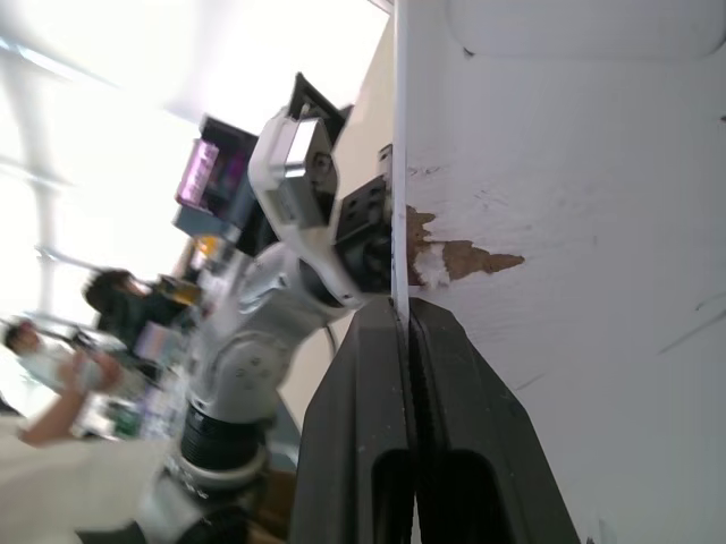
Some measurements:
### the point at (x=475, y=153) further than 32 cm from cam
no

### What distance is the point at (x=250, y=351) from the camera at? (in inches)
I'd say 10.4 in.

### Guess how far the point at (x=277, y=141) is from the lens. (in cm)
The depth is 18.6 cm.

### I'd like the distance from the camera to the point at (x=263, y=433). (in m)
Roughly 0.296 m.

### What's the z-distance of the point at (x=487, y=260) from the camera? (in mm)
It's 123 mm away.

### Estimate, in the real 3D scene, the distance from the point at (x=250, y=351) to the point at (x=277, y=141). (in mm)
Around 132 mm, point to point.

